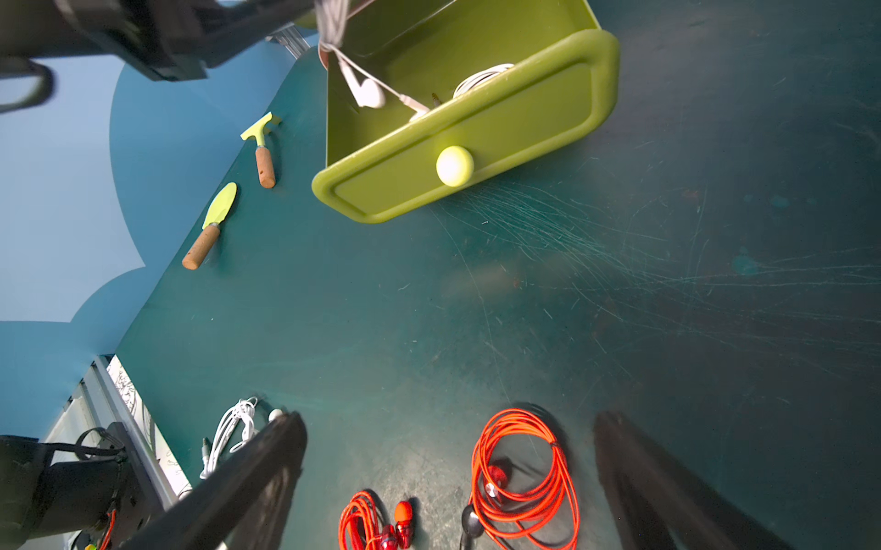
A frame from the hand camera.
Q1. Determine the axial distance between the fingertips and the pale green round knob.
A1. Approx. 0.137 meters.

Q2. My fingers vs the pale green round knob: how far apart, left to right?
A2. 0.008 meters to the right.

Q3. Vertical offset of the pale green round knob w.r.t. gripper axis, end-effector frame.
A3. 0.055 meters up.

